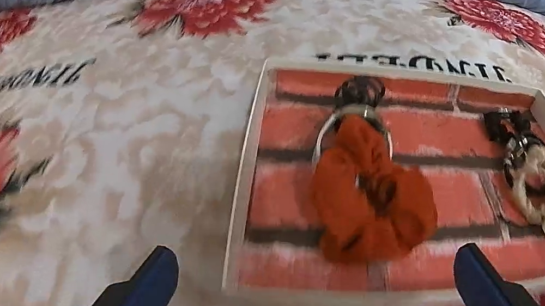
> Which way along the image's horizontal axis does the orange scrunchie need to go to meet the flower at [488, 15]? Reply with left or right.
right
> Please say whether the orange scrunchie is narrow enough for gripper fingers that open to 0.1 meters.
yep
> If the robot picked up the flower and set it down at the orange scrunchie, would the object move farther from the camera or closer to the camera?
closer
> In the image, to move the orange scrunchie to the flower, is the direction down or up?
up
